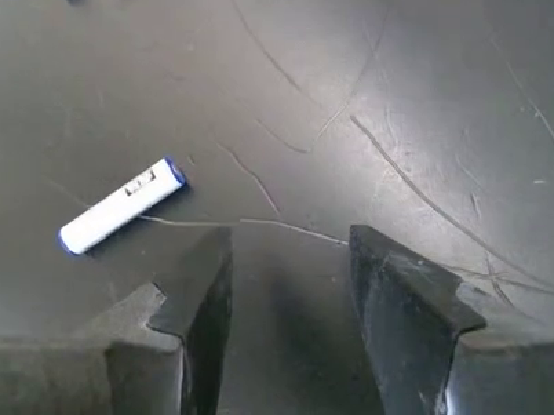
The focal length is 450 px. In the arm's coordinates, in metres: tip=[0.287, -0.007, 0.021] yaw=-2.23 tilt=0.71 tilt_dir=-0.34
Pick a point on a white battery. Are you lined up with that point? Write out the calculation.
White battery: pixel (123, 207)
Spot straight below the gripper: (301, 257)
Offset right in the picture: about -0.054 m
Offset up in the picture: about 0.016 m
Picture right, in the arm's axes = (cos(yaw), sin(yaw)) = (cos(-2.23), sin(-2.23)) = (-0.612, -0.790)
Picture up, in the arm's axes = (-sin(yaw), cos(yaw)) = (0.790, -0.612)
Move = offset right * picture right + offset up * picture up = -0.054 * (-0.612, -0.790) + 0.016 * (0.790, -0.612) = (0.046, 0.033) m
Target = tip + move = (0.287, -0.007) + (0.046, 0.033) = (0.333, 0.026) m
Length of the move = sqrt(0.046^2 + 0.033^2) = 0.057 m
Lined up (within 0.02 m)? 0.057 >= 0.02, so no
